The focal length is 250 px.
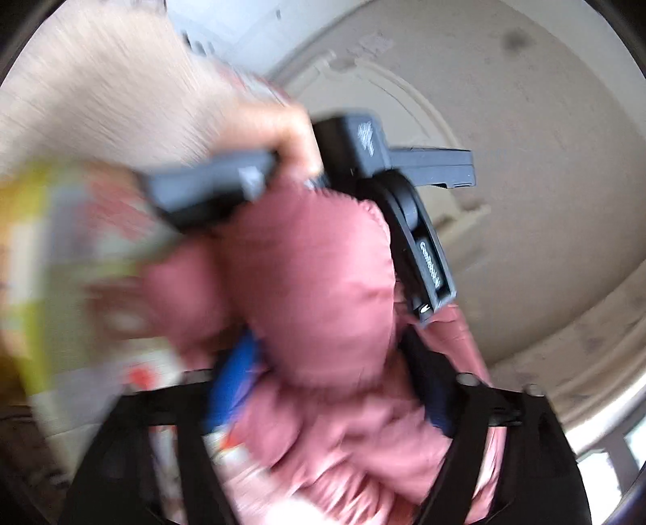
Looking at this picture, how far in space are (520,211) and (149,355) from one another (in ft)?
4.546

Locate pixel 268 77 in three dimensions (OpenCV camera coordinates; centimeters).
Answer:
(-53.5, -184.7, 184.0)

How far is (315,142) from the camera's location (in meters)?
0.116

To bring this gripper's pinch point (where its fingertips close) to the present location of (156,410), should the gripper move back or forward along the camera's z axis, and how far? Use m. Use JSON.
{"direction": "back", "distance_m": 0.070}

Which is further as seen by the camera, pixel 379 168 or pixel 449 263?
pixel 449 263

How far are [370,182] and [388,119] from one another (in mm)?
1411

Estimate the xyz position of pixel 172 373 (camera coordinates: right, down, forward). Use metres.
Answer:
(-0.080, 0.056, 0.105)

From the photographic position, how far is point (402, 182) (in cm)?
11.8

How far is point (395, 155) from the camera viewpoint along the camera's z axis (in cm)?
12.8

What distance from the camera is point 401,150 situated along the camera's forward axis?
130 millimetres

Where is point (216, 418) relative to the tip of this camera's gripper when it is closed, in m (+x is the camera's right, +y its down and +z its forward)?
(-0.035, 0.012, -0.066)

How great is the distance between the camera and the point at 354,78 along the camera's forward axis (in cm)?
131.7

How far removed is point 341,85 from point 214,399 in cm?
184.5

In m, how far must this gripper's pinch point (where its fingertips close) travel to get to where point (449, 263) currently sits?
1.180

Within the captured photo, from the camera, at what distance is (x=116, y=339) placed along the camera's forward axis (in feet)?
0.298

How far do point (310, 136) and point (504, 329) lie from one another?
132.0 centimetres

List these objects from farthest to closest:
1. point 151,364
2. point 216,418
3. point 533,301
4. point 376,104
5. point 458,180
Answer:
point 376,104 > point 533,301 > point 458,180 > point 151,364 > point 216,418

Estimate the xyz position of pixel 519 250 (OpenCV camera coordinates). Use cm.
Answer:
(96.0, -8.5, 93.7)

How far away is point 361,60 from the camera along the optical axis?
4.341 feet

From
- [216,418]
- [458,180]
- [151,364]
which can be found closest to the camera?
[216,418]

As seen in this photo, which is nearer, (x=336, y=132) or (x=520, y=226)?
(x=336, y=132)

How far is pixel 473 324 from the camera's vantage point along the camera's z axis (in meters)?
1.069

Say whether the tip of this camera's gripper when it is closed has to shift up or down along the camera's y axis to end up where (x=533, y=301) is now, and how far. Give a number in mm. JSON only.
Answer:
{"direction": "down", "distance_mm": 127}

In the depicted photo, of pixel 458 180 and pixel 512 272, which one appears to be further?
pixel 512 272

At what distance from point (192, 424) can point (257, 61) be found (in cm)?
253.6

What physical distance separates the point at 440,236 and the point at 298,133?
1.162 metres

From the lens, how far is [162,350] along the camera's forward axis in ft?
0.354
